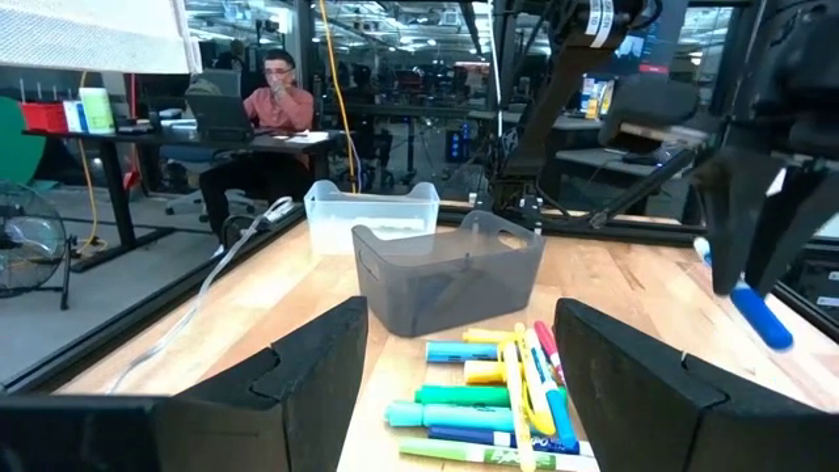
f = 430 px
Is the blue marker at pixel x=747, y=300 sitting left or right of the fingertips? Easy: right.
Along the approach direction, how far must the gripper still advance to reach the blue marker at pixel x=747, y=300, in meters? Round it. Estimated 0.10 meters.
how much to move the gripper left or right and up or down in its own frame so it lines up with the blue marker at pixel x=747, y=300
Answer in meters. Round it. Move the gripper 0.16 meters right and 0.05 meters down.
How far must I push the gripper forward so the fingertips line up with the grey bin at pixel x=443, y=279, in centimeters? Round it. Around 28 centimeters to go.
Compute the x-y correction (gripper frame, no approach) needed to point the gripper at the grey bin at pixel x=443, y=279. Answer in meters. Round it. The in-plane displacement from the gripper axis to the grey bin at pixel x=443, y=279 amounts to 0.01 meters right and 0.12 meters down.
